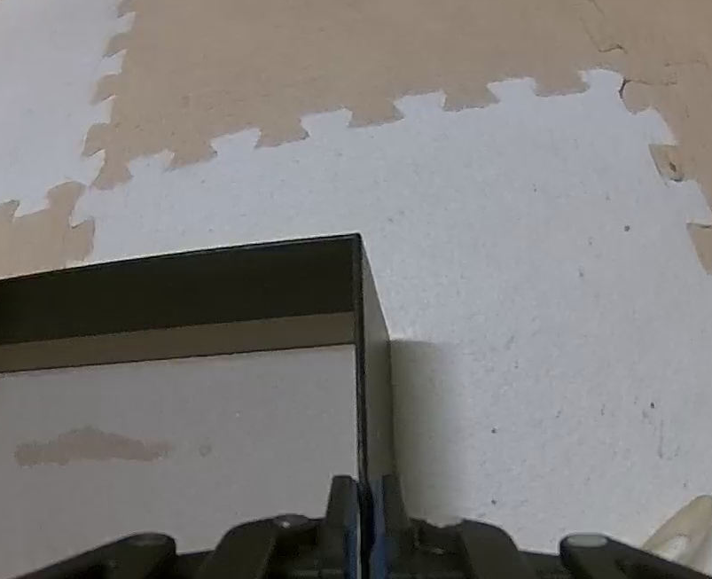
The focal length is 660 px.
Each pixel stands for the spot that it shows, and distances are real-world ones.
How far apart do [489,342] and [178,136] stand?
19.8cm

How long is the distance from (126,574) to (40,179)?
324 millimetres

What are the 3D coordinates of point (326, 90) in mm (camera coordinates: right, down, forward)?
(-15, -103, 333)

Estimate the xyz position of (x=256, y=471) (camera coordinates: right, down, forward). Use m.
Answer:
(-0.036, 0.065, 0.230)

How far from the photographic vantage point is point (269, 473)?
0.752ft

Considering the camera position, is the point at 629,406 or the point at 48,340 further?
the point at 48,340

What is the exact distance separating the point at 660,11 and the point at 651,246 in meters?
0.17

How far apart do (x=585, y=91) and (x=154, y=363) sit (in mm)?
238

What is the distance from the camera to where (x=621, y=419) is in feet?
0.72

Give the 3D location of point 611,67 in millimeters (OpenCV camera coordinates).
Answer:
(131, -116, 311)

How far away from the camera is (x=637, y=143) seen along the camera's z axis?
282 mm

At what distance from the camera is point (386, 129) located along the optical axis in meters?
0.31

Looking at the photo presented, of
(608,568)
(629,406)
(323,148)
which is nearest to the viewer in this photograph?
(608,568)

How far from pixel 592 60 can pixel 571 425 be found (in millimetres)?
198

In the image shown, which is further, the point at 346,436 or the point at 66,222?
the point at 66,222

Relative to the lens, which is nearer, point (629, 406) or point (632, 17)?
point (629, 406)

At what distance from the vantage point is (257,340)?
246 millimetres

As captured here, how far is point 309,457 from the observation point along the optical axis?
0.755 ft

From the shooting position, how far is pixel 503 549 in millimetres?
84

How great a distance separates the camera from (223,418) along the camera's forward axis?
24.3 centimetres

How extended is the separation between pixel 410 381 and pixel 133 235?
15.5 centimetres

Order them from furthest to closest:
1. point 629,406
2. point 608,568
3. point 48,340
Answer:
point 48,340, point 629,406, point 608,568

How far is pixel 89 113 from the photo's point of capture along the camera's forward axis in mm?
364
